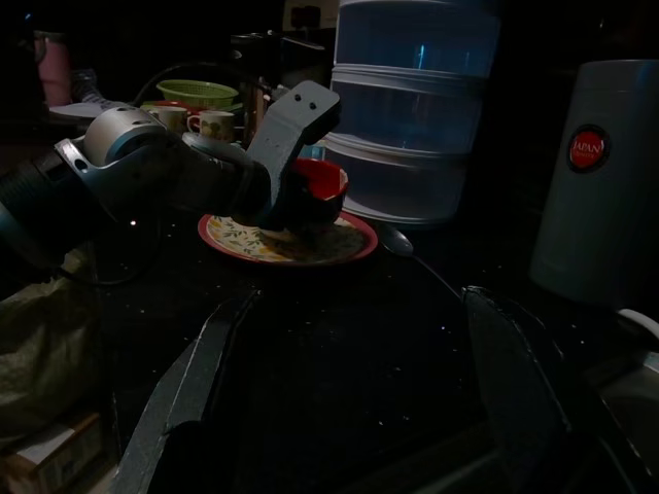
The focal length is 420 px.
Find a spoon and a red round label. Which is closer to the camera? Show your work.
Spoon: pixel (392, 237), depth ≈ 52.9 cm
Red round label: pixel (587, 144), depth ≈ 40.4 cm
Compare the depths: 40.4 < 52.9
Closer: red round label
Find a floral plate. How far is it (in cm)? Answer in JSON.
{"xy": [348, 241], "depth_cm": 50.2}
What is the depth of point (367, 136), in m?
0.593
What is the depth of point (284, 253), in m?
0.460
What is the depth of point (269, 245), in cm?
47.2
